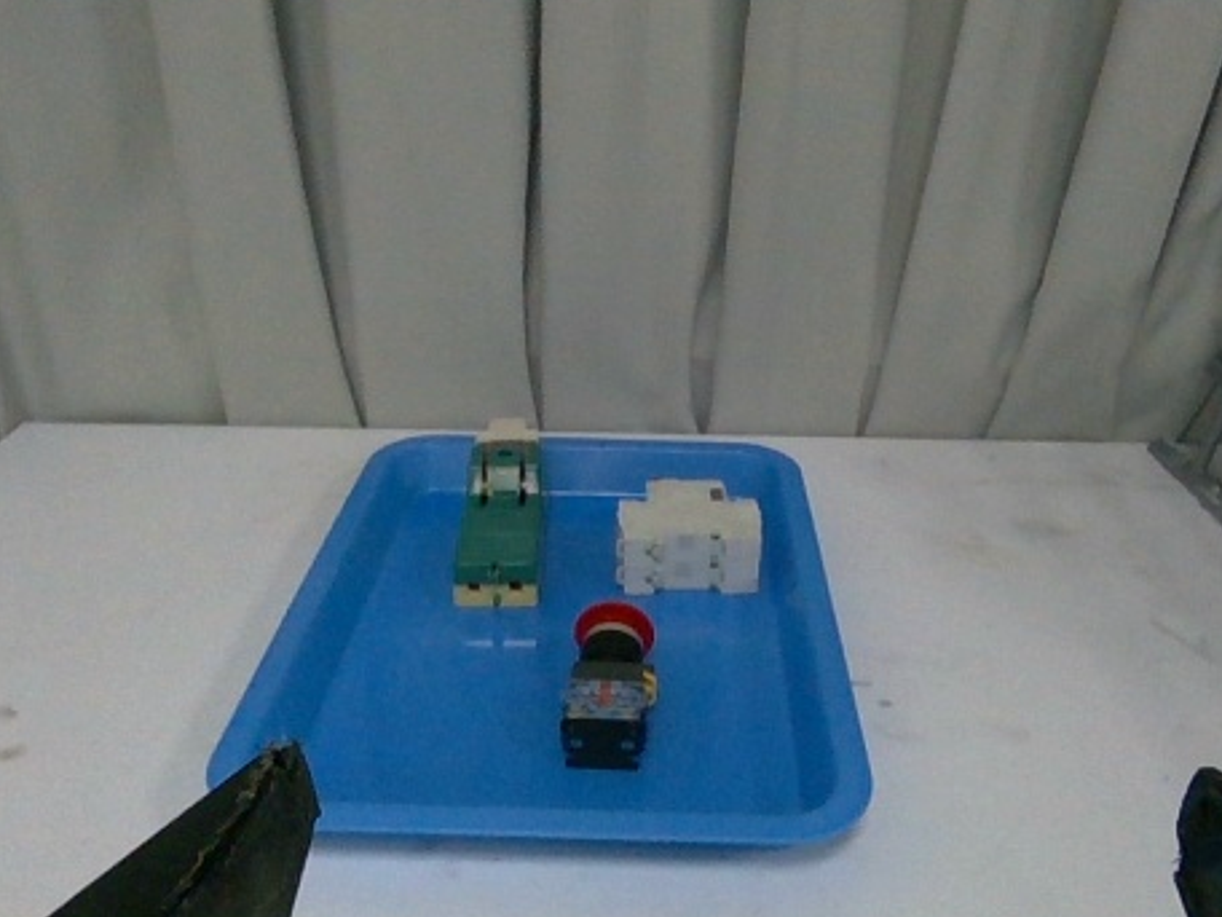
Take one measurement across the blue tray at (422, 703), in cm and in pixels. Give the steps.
Physical span ≈ 26.1 cm
Edges: (279, 629), (838, 648)
Span in the image = √((838 − 279)² + (648 − 629)²) = 559 px
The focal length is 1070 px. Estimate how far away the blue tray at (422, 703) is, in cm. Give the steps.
Depth = focal length × physical span ÷ span in the image = 1070 × 26.1 ÷ 559 = 50.0 cm
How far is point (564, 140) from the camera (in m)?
0.63
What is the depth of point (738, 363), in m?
0.71
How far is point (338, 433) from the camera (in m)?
0.75
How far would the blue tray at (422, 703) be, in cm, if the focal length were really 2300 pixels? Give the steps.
Depth = focal length × physical span ÷ span in the image = 2300 × 26.1 ÷ 559 = 107.4 cm
